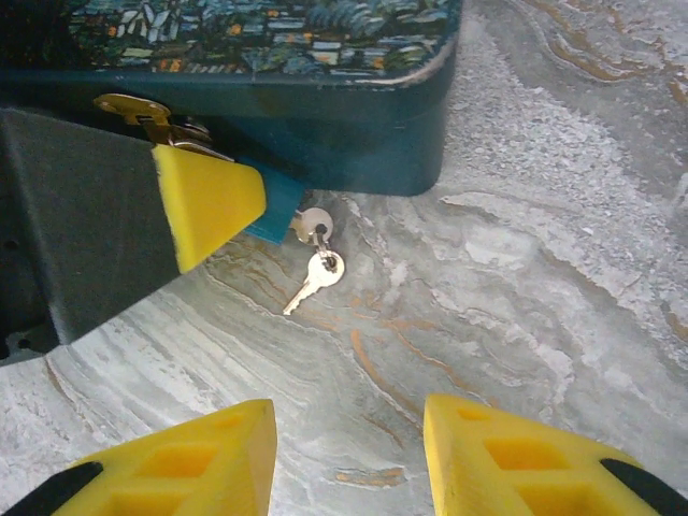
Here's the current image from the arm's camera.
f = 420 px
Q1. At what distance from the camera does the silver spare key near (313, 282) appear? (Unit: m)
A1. ~0.162 metres

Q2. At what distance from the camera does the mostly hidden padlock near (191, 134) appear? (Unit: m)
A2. ~0.117 metres

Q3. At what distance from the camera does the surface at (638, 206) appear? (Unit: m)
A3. ~0.145 metres

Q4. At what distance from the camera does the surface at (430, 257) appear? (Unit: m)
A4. ~0.155 metres

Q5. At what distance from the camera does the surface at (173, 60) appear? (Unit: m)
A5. ~0.096 metres

